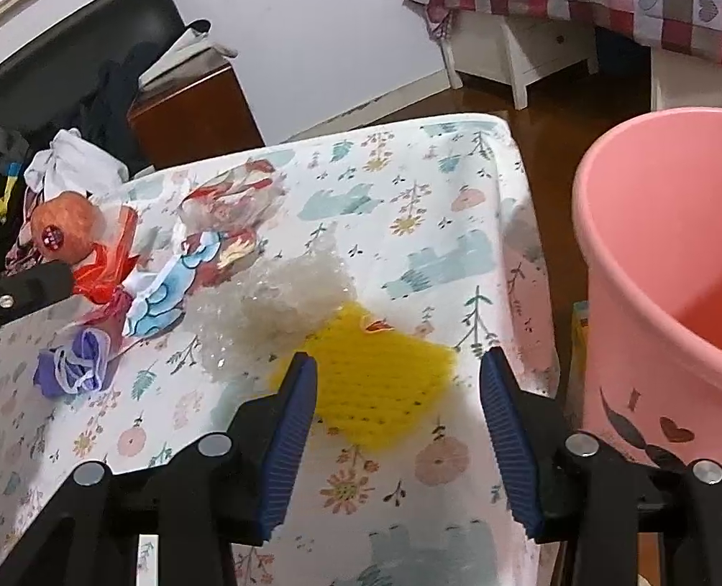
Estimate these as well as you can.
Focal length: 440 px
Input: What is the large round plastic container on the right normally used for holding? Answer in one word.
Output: Trash
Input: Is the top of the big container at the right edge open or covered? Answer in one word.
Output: Open
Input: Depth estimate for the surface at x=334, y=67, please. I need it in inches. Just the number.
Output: 55.2
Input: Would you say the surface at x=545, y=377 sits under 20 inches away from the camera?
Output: yes
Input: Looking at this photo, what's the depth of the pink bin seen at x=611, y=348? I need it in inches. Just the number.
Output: 7.6
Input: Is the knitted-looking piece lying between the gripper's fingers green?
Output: No, the piece between the gripper's fingers is yellow.
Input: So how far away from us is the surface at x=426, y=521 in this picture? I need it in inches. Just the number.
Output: 5.9
